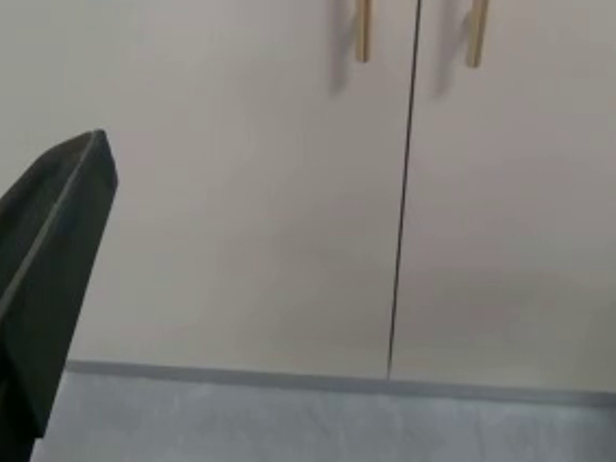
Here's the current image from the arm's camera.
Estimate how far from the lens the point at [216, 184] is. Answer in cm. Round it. 62 cm
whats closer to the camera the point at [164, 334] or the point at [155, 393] the point at [164, 334]
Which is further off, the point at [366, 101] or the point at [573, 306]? the point at [573, 306]
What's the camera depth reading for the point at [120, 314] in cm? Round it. 77 cm
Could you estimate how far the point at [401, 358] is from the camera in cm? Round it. 78 cm
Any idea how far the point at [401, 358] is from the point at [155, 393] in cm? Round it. 34 cm
